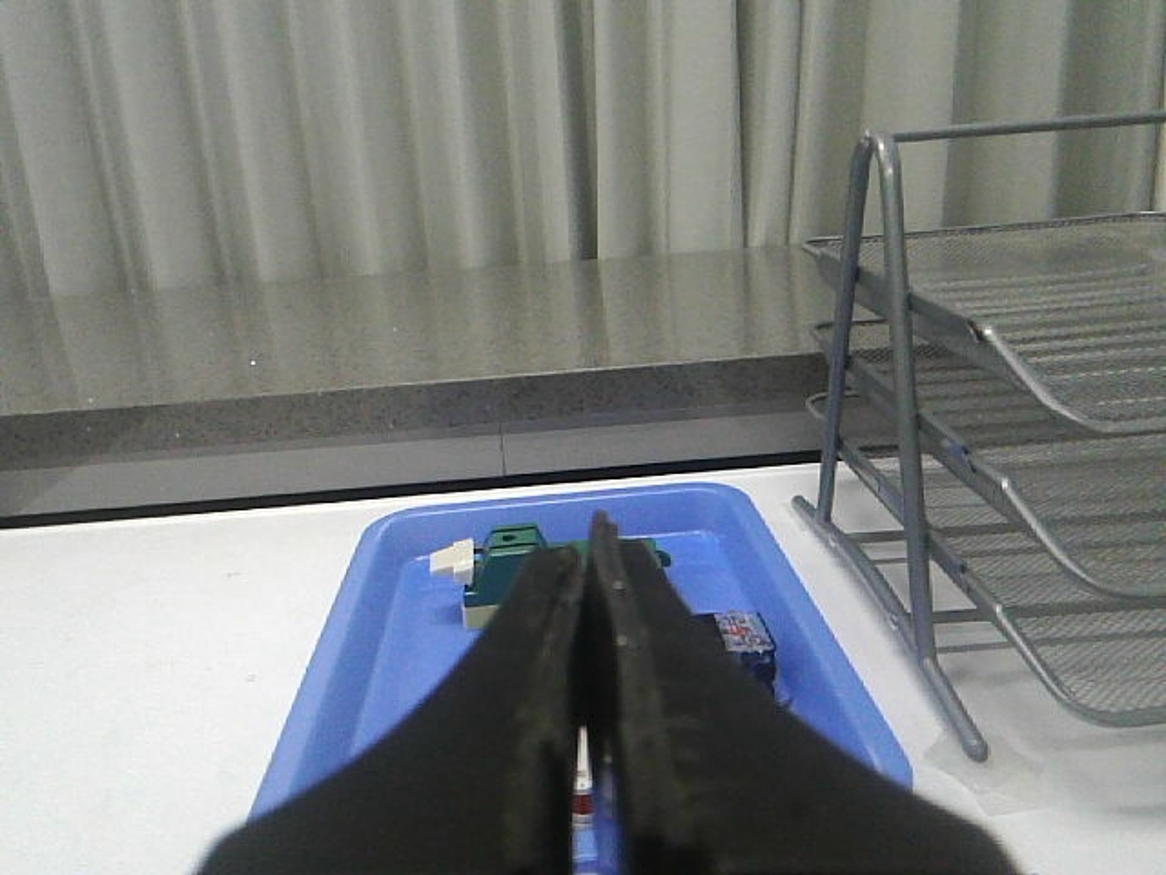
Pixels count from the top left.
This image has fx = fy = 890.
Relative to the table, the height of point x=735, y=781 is 24.1 centimetres.
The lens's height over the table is 28.8 centimetres.
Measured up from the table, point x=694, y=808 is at 24.2 centimetres.
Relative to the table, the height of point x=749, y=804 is 24.2 centimetres.
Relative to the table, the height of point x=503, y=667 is 23.9 centimetres.
